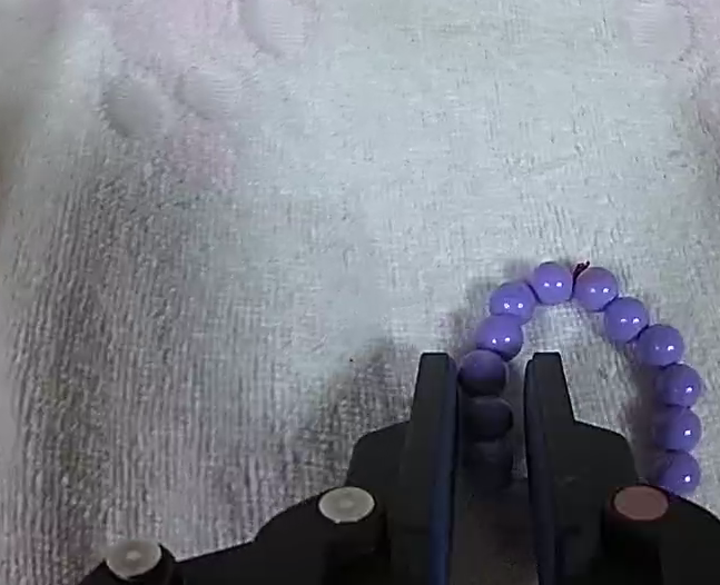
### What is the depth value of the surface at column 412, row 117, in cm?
approximately 14.9 centimetres

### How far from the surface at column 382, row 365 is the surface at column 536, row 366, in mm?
approximately 29 millimetres

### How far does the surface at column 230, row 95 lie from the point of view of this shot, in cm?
approximately 15.1 centimetres

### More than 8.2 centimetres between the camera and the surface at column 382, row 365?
yes

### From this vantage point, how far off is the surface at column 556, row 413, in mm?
approximately 98 millimetres

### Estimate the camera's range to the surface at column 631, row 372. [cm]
approximately 12.5 centimetres

